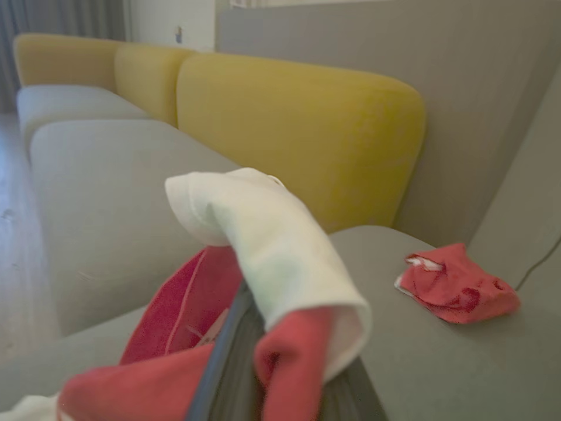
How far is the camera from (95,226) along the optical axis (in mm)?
544

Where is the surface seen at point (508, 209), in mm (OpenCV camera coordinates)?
(749, -5, 916)

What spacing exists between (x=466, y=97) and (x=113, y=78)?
2.425 m

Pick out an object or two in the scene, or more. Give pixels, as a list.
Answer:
- garment (282, 257)

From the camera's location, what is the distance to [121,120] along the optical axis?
1246 mm

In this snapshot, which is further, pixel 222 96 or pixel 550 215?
pixel 222 96

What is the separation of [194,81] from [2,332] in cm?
110.8

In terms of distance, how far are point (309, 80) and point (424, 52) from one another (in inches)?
13.24

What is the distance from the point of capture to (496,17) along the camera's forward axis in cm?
66.0

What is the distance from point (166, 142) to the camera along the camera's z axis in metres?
1.051

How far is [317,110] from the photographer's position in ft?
2.461

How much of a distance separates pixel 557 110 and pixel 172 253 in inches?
42.12

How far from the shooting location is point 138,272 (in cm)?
47.9

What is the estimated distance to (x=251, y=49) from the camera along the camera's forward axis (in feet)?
4.635

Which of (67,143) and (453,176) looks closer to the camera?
(453,176)

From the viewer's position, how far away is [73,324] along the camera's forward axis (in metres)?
0.456

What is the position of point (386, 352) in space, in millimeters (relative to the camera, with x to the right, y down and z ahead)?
(128, 171, 334)

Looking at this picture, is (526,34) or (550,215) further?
(550,215)
